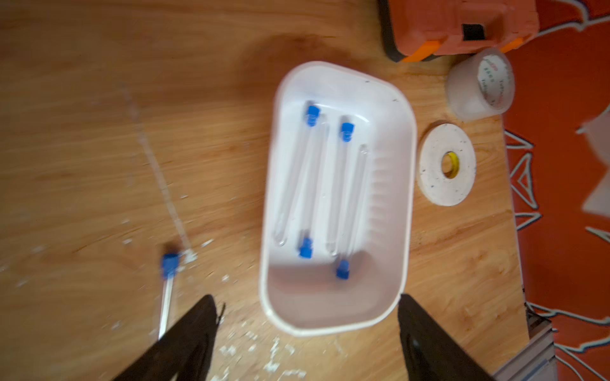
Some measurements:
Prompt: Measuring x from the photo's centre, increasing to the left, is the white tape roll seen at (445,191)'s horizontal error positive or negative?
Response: negative

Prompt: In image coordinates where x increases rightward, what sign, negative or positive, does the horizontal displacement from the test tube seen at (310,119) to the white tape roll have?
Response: positive

